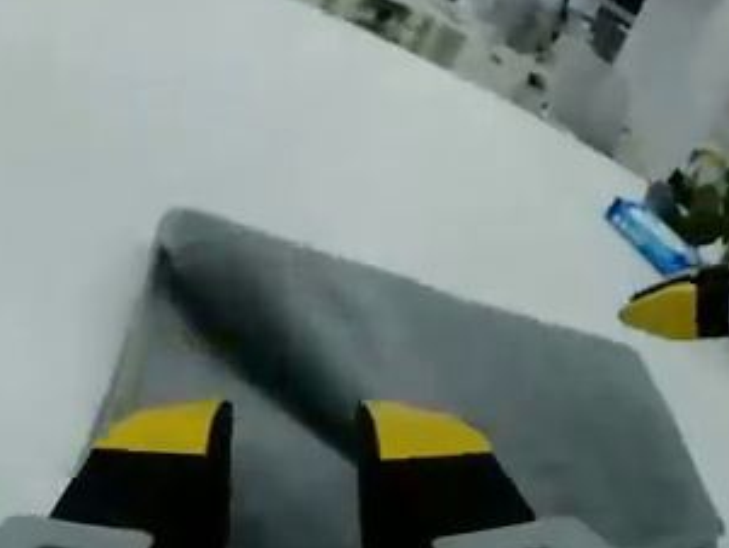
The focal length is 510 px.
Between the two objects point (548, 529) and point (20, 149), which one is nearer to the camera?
point (548, 529)

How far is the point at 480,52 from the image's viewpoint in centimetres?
277.1

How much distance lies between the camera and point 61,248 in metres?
0.23

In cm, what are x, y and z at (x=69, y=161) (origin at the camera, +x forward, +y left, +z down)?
(28.3, 18.7, -6.8)

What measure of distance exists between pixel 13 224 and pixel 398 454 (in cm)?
23.3

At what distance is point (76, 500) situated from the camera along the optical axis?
0.07 meters

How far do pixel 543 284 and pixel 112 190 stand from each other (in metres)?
0.37

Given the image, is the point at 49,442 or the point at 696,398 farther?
the point at 696,398

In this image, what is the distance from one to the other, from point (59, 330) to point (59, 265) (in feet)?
0.14

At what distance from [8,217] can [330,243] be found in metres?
0.21

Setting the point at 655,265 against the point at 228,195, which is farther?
the point at 655,265

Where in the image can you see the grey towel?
(434, 364)

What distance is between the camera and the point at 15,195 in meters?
0.24

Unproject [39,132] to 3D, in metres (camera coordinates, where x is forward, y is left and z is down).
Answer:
(0.288, 0.219, -0.091)

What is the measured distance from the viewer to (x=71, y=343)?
0.634 ft

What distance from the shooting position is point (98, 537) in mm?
64

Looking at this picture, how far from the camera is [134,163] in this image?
1.039 feet

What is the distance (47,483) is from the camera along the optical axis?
144 mm
